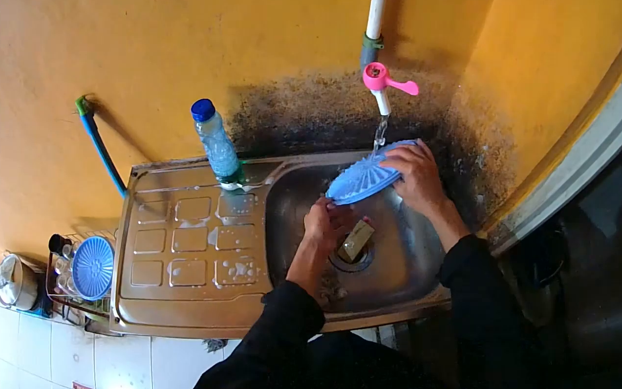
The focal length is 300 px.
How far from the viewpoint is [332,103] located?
57.4cm

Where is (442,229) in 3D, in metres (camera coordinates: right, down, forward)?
(0.196, 0.053, 0.420)

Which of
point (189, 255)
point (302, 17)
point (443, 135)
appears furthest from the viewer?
point (443, 135)

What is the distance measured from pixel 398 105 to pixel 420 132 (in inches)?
4.52

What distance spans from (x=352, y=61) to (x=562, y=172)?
0.390m

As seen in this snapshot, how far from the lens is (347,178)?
22.08 inches

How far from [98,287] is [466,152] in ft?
3.402

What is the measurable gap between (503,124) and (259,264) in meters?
0.505

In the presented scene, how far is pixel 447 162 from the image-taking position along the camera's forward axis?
25.09 inches

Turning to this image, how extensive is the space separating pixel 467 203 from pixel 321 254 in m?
0.329

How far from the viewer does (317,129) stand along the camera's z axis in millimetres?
631

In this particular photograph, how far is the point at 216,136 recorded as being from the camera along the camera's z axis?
1.770 feet

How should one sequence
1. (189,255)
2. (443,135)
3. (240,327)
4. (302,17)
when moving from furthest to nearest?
(443,135)
(189,255)
(240,327)
(302,17)

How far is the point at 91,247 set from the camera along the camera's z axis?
76.4 centimetres

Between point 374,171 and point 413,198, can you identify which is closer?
point 413,198

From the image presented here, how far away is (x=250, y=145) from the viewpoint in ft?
2.137

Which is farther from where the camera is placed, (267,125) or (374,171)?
(267,125)

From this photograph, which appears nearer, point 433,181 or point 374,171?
point 433,181

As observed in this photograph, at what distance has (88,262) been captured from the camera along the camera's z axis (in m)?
0.745

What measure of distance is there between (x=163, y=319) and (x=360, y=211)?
51.4 cm

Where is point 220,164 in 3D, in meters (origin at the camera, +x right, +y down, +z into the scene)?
(-0.182, -0.060, 0.585)

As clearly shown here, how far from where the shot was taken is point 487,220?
0.499 meters

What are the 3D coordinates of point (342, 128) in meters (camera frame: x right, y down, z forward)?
(0.068, -0.143, 0.637)
